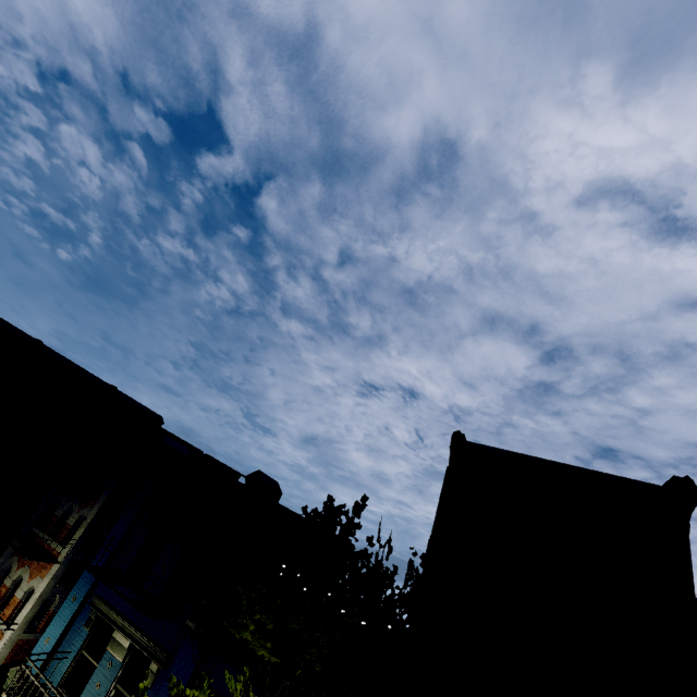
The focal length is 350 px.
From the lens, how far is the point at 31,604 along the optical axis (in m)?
11.9

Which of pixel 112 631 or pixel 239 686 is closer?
pixel 239 686

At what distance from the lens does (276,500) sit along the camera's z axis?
11555 mm

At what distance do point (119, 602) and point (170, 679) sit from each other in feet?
22.3

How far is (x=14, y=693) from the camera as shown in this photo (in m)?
9.29

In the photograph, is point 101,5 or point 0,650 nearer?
point 0,650

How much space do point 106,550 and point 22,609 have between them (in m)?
4.81

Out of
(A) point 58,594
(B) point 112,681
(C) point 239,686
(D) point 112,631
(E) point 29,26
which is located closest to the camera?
(C) point 239,686

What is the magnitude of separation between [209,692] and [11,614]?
1085cm

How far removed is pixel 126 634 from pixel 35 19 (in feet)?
391

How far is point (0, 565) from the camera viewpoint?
13.4 m

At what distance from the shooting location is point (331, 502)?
19.2ft

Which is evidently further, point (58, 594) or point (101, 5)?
point (101, 5)

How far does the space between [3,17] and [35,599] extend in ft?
379

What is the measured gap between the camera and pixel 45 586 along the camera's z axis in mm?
12180

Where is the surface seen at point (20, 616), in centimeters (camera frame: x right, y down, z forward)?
(-1111, 909, 1180)

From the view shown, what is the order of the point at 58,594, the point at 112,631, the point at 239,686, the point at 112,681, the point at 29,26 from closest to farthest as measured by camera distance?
the point at 239,686, the point at 112,681, the point at 112,631, the point at 58,594, the point at 29,26

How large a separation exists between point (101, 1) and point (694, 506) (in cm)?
12575

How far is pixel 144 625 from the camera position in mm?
10344

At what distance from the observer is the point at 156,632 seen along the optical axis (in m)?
10.1

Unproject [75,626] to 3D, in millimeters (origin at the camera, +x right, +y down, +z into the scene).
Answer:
(-8611, 8783, 11000)

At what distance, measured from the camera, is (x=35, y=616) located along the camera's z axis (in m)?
12.3

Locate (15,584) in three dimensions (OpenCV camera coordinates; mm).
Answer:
(-12411, 8795, 13000)
